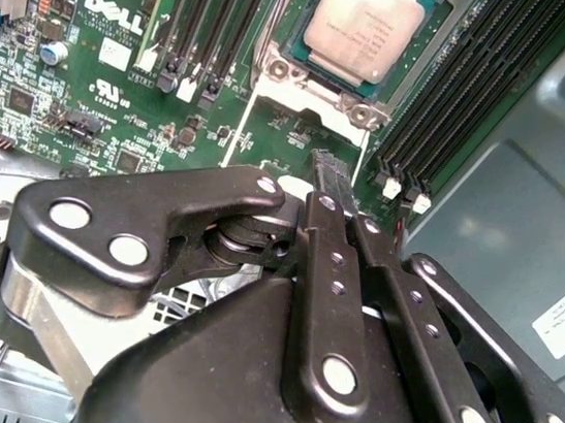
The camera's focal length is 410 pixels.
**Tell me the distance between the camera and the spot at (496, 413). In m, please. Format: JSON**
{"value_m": 0.094}

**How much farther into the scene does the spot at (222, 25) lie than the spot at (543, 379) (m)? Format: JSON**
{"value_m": 0.086}

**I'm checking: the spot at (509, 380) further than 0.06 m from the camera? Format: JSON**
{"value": true}

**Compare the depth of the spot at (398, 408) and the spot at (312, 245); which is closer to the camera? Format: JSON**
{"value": "spot at (398, 408)"}

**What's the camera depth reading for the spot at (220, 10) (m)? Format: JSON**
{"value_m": 0.179}

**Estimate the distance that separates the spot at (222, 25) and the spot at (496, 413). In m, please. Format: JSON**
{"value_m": 0.175}

